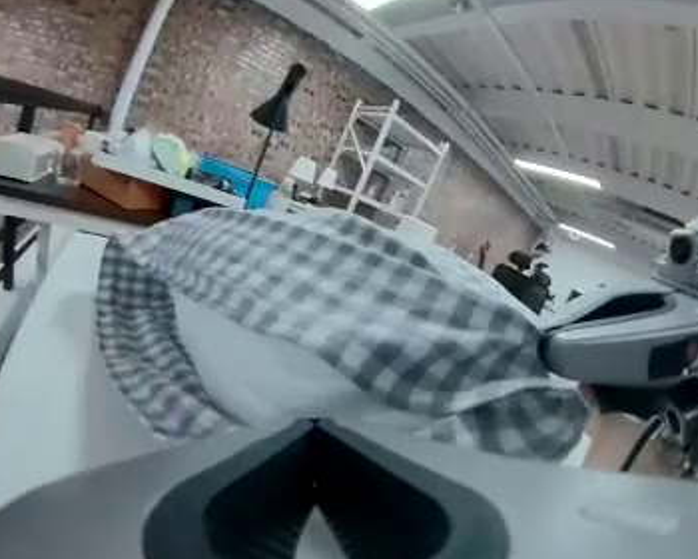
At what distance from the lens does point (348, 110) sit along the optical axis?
3081 mm

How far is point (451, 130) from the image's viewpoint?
156.89 inches

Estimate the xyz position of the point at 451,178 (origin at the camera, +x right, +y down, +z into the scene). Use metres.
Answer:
(1.582, -1.517, 4.421)

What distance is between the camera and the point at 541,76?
8.437 ft

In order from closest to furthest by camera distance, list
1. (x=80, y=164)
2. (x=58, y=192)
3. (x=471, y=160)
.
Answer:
(x=58, y=192) → (x=80, y=164) → (x=471, y=160)

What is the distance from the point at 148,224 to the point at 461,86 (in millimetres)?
4325

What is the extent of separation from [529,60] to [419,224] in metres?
2.726

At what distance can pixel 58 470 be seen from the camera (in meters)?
0.112

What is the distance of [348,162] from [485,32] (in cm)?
195.3

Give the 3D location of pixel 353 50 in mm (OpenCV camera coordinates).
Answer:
(116, -2437, 2772)

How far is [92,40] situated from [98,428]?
3.083 metres

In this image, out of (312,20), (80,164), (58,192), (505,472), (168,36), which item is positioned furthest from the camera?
(312,20)

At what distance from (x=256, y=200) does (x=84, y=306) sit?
2.968ft

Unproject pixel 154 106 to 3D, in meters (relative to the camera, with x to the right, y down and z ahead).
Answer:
(-1.637, -1.505, 2.046)

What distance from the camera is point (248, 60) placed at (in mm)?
2309

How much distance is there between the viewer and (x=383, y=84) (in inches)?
124.44

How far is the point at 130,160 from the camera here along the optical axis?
53.2 centimetres

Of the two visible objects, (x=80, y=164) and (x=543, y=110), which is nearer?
(x=80, y=164)

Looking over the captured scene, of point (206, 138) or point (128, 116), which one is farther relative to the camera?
point (206, 138)

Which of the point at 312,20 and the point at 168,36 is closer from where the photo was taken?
the point at 168,36

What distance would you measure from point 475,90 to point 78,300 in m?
4.495

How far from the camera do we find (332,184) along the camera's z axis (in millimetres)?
2685

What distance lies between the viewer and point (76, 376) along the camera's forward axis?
0.174 metres
